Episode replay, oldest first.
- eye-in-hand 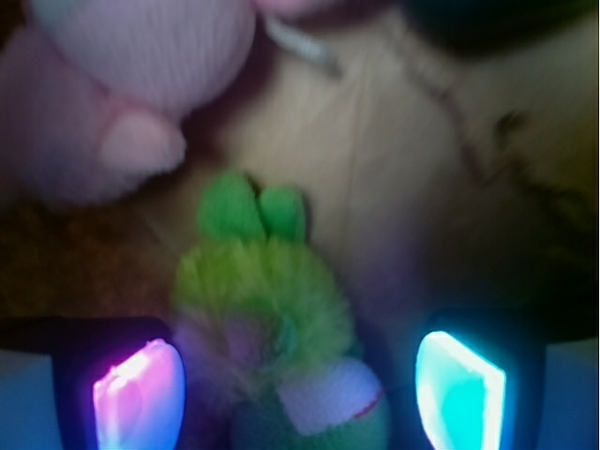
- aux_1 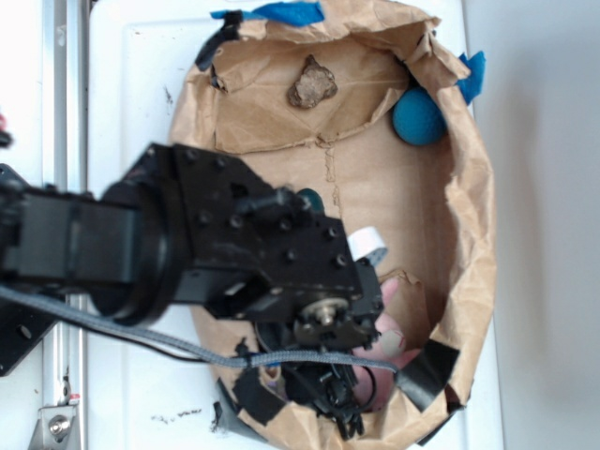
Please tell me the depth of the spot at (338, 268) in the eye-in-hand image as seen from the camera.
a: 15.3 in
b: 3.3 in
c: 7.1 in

b

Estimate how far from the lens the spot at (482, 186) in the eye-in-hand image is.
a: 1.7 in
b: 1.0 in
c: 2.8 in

c

